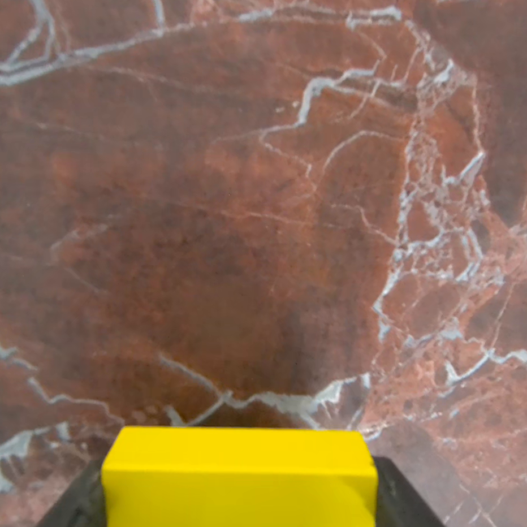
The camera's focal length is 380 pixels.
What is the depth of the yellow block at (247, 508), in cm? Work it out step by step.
Actual span ≈ 5.5 cm
Edges: (106, 504), (374, 512)
Span in the image = sqrt((374 - 106)^2 + (512 - 504)^2) = 268 px
Depth = focal length * actual span / span in the image = 380 * 5.5 / 268 = 7.8 cm
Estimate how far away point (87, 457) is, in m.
0.10
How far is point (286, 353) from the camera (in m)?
0.12
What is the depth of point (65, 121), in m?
0.10
